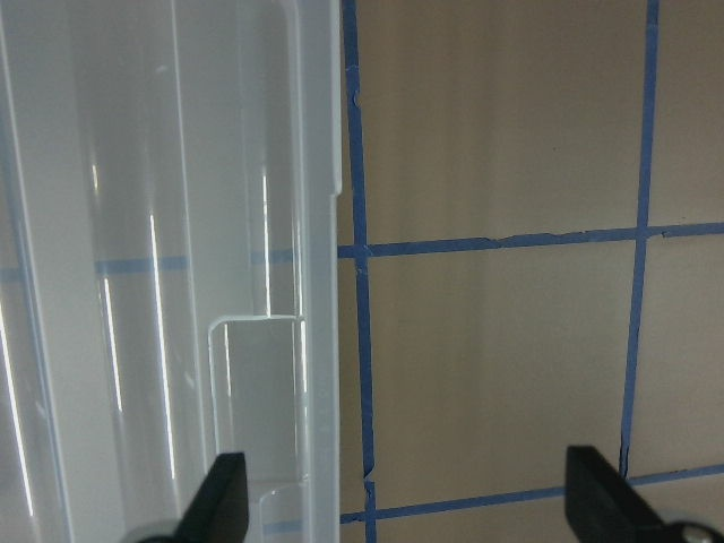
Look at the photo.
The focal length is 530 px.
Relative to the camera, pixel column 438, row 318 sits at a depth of 44 cm.
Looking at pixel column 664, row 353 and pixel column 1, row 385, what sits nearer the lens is pixel column 1, row 385.
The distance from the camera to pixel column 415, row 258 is 42 cm.
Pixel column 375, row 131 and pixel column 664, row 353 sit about 33 cm from each other.
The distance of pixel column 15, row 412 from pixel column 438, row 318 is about 34 cm.
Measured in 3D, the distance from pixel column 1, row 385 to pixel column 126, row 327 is 10 cm.
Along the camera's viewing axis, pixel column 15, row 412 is 40 cm out.
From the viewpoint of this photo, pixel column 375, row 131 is 40 cm away.
